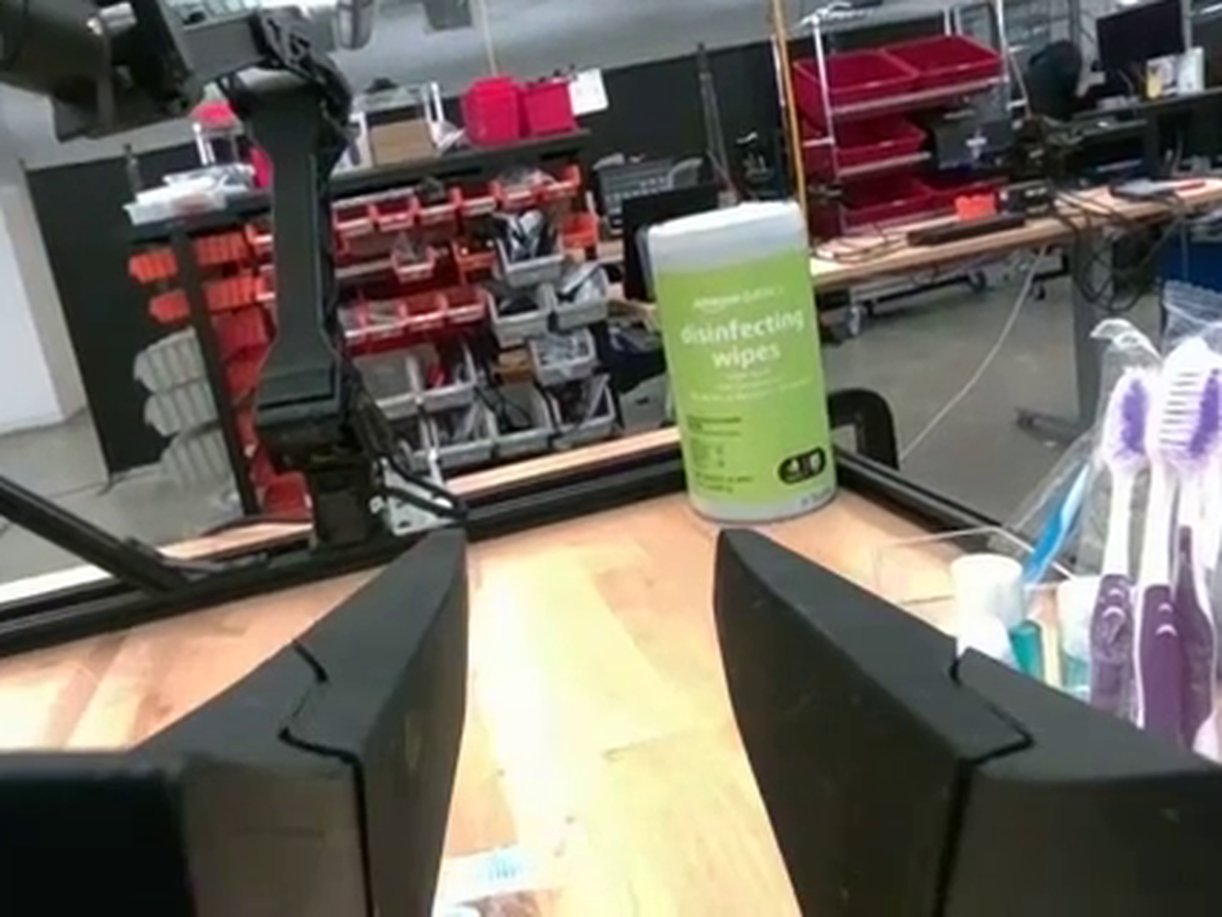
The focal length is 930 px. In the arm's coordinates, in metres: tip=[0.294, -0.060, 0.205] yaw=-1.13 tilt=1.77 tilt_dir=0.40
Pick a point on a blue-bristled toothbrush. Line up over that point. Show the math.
Blue-bristled toothbrush: at (1129, 404)
Where the gripper would land: below the picture
Error right in the picture ≈ 0.173 m
Error up in the picture ≈ 0.167 m
Picture right, in the arm's axes = (cos(yaw), sin(yaw)) = (cos(-1.13), sin(-1.13)) = (0.427, -0.904)
Picture up, in the arm's axes = (-sin(yaw), cos(yaw)) = (0.904, 0.427)
Move = error right × picture right + error up × picture up = 0.173 × (0.427, -0.904) + 0.167 × (0.904, 0.427) = (0.225, -0.085) m
New position = tip + move = (0.294, -0.060) + (0.225, -0.085) = (0.519, -0.145) m
Length of the move = √(0.225² + (-0.085)²) = 0.241 m
Lined up already (within 0.02 m)? 0.241 ≥ 0.02, so no
